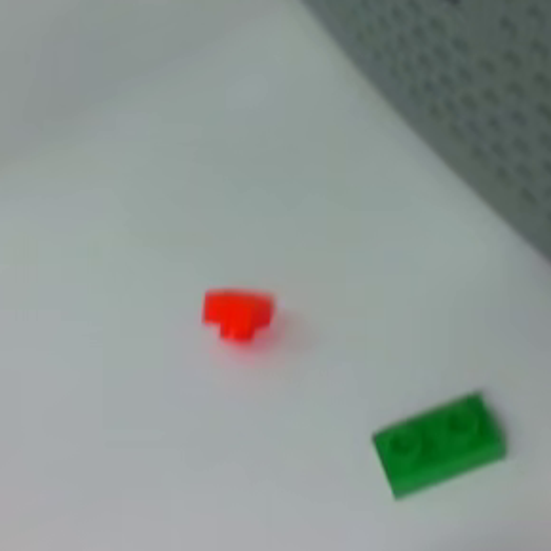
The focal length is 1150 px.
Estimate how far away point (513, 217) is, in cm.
31.8
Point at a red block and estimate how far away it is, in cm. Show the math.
Pixel: (238, 312)
Edge pixels: (203, 312), (272, 318)
Size in pixels = sqrt((272 - 203)**2 + (318 - 312)**2) = 69 px
Real size ~ 2.0 cm
Depth = focal length * real size / size in pixels = 1150 * 2.0 / 69 = 33.3 cm
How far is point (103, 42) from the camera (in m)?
0.441
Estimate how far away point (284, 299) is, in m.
0.348
